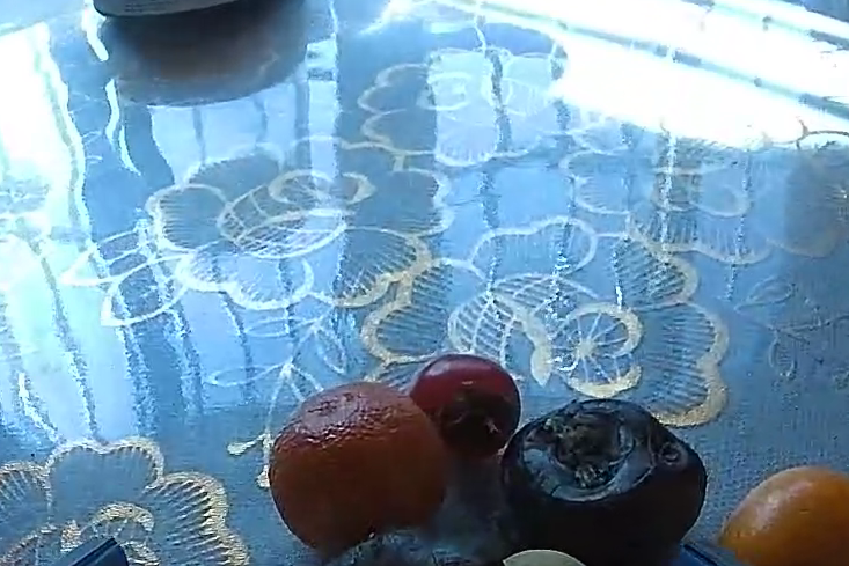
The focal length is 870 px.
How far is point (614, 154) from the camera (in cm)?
32.6
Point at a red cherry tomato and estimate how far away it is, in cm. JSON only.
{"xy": [469, 395], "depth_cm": 20.0}
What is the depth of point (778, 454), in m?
0.208
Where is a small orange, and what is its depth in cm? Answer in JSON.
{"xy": [359, 462], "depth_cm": 17.9}
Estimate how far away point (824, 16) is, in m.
0.440
